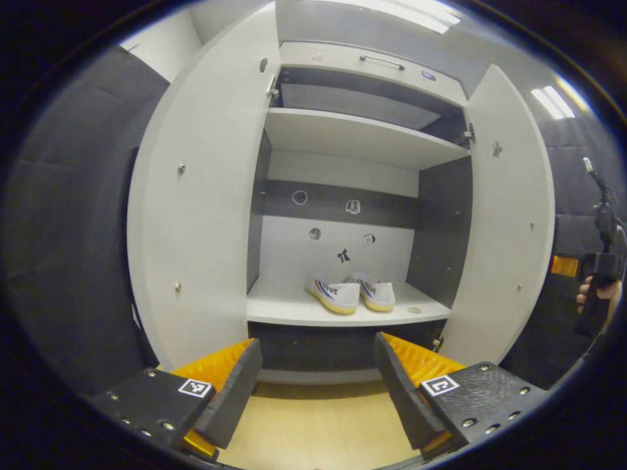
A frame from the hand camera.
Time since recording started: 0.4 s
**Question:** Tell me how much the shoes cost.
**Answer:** Can't tell from the photo.

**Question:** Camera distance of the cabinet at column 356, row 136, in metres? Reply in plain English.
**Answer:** 0.499 m, roughly.

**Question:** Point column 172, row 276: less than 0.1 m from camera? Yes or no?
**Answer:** no

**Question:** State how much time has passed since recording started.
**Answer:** 0.4 s have passed since recording started.

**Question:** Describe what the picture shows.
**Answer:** A fisheye view shows two gripper fingers in front of an open white cabinet with a pair of white shoes on a shelf inside.

